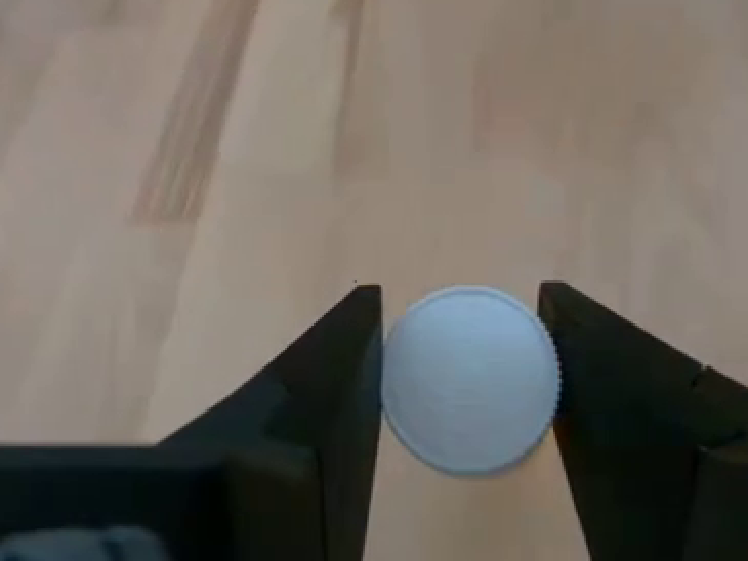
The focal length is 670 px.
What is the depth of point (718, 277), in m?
0.183
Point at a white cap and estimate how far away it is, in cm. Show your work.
Pixel: (468, 383)
Endpoints: (470, 287), (470, 473)
Span in pixels = 473 − 287 = 186 px
Actual span ≈ 2.5 cm
Depth = focal length × actual span / span in pixels = 670 × 2.5 / 186 = 9.0 cm
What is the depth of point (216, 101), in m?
0.257
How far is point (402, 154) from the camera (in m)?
0.226
